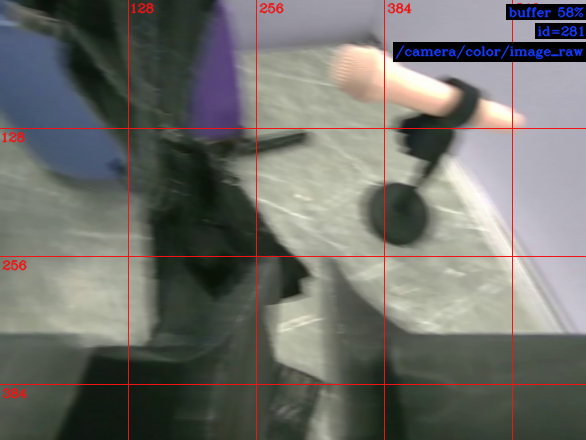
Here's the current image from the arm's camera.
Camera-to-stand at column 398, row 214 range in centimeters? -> approx. 60.9cm
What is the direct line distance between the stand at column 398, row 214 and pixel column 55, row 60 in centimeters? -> approx. 46.3cm
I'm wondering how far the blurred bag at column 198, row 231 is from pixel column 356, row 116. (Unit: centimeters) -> approx. 59.7cm
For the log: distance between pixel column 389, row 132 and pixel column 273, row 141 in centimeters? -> approx. 21.6cm
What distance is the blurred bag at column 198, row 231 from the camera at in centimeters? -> approx. 17.5cm
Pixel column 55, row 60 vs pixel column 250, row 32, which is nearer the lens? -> pixel column 55, row 60
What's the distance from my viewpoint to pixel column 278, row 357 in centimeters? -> approx. 49.6cm
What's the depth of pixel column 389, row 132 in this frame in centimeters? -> approx. 71.3cm
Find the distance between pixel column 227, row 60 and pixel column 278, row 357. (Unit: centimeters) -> approx. 39.6cm
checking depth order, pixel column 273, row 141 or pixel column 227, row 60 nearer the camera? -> pixel column 227, row 60
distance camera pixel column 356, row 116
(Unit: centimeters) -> approx. 72.0cm
